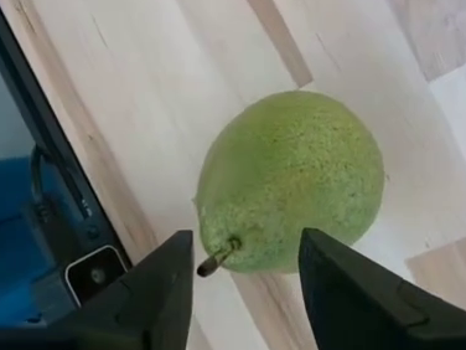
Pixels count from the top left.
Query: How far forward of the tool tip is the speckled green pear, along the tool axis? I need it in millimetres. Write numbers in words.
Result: thirty-three millimetres
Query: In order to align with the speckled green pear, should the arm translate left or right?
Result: right
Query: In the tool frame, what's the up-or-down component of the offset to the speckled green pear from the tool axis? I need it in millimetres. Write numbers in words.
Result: seven millimetres up
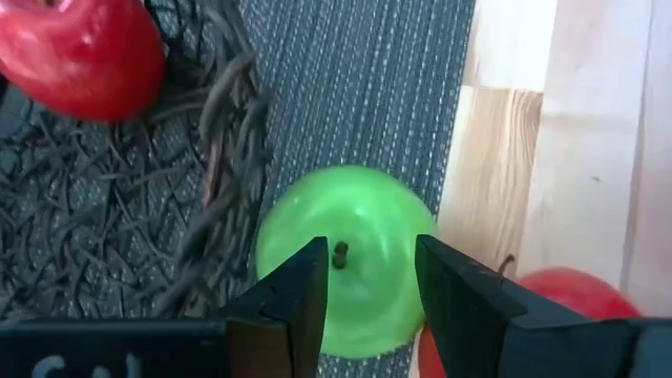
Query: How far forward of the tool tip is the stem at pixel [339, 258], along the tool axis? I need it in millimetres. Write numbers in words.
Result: thirteen millimetres
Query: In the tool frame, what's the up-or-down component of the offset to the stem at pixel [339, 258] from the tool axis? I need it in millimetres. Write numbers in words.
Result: eleven millimetres down
